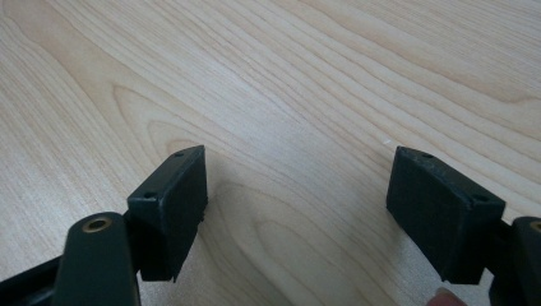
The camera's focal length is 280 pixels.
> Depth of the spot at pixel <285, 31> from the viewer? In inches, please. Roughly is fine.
6in
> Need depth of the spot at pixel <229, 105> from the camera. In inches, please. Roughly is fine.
5in
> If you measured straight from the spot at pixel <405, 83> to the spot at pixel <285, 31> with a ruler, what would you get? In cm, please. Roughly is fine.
7cm
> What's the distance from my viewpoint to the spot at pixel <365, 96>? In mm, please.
130mm
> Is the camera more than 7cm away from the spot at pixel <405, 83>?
yes
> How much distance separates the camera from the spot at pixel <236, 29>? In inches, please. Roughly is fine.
6in
